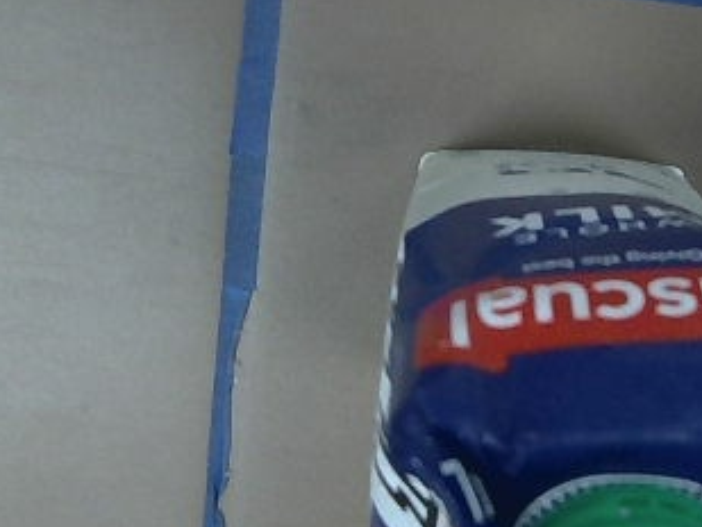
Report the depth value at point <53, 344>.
Depth: 334 mm.
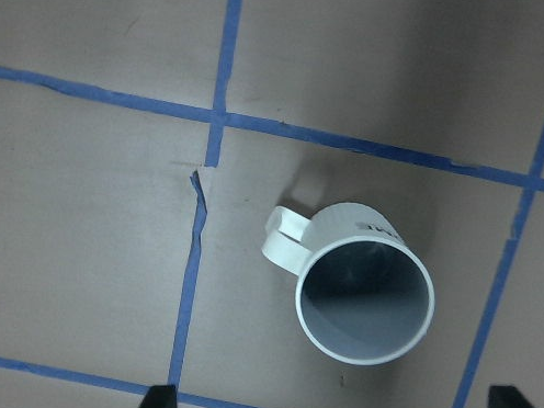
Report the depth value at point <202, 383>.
Depth: 430 mm.
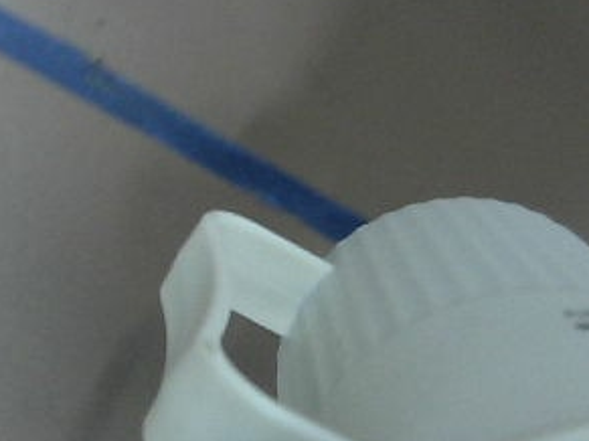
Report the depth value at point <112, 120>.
Depth: 240 mm.
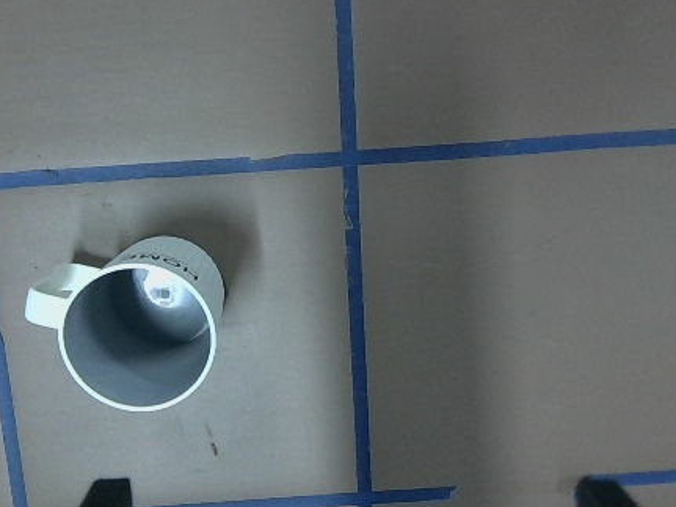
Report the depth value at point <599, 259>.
Depth: 496 mm.
